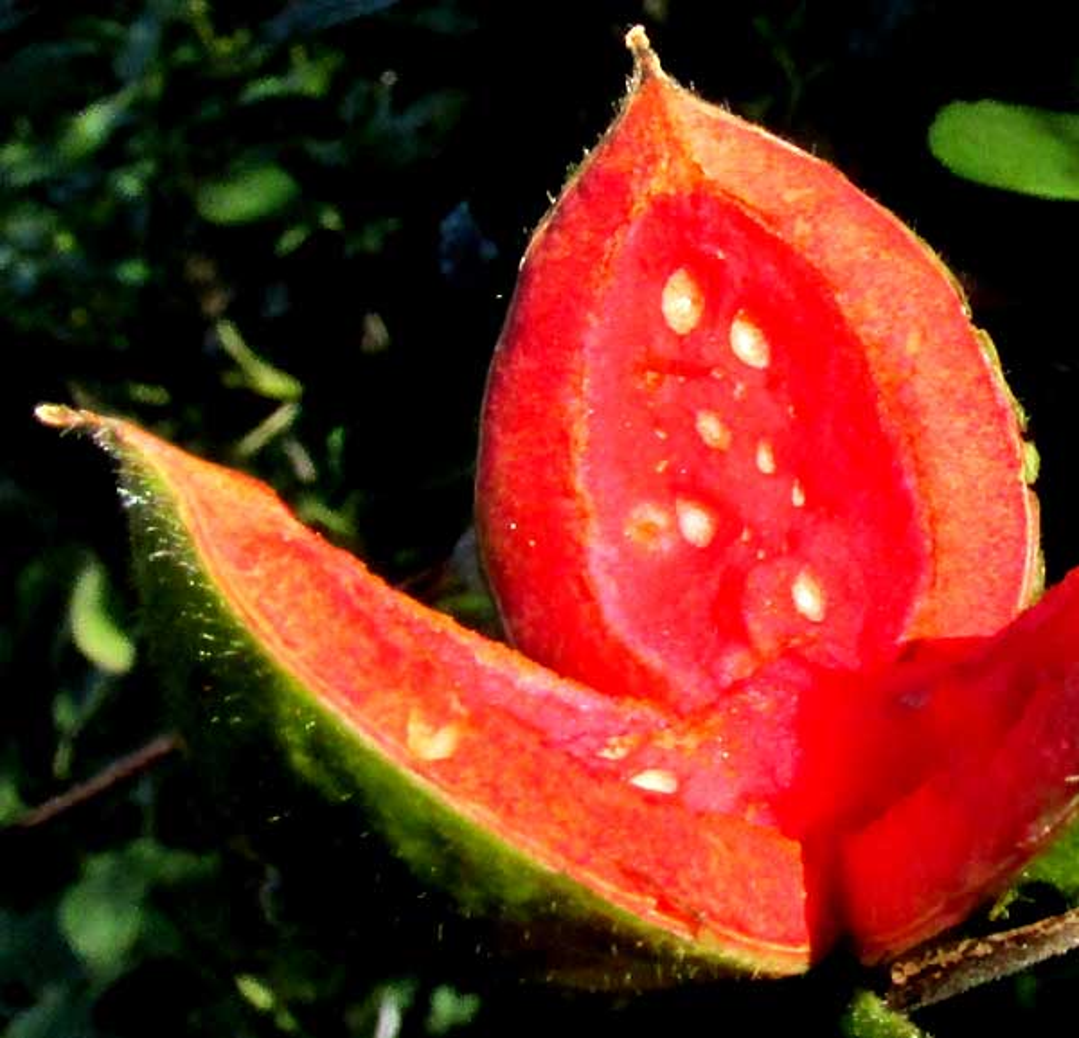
Query: Estimate depth: the curved fruit lobe seen at (448, 734).
Result: 21.3 centimeters
Query: Give me the depth of the spot at pixel (169, 38).
Result: 31.8 centimeters
Query: What depth would a depth sensor at the camera report for the fruit shell seen at (342, 756)?
Result: 20.8 centimeters
Query: Work out whether the spot at pixel (556, 810) or the spot at pixel (405, 501) is the more distant one.
Result: the spot at pixel (405, 501)
Query: Tell me how far it is between the fruit shell seen at (342, 756) and the curved fruit lobe seen at (448, 734).
Result: 0.8 centimeters
